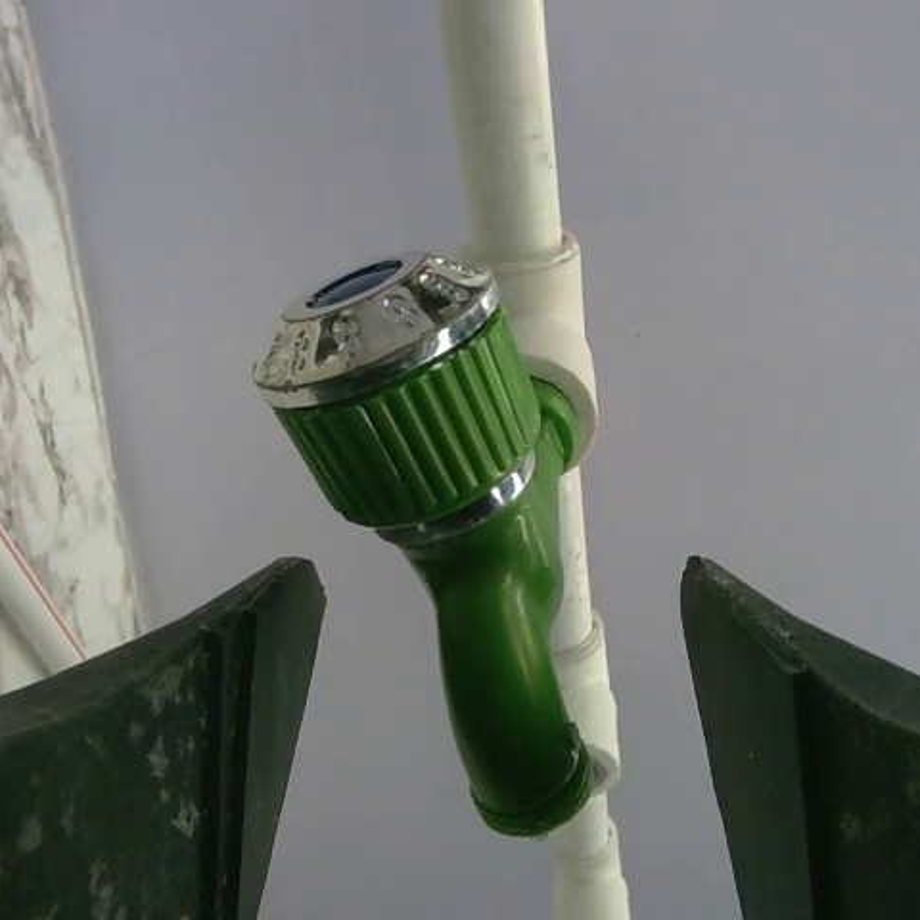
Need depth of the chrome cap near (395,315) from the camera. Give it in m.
Estimated at 0.100 m.
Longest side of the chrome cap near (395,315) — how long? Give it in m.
About 0.037 m, I think.
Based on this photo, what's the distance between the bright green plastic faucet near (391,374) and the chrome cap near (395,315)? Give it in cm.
roughly 0.8 cm
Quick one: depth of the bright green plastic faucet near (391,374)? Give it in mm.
The camera is 98 mm from the bright green plastic faucet near (391,374).
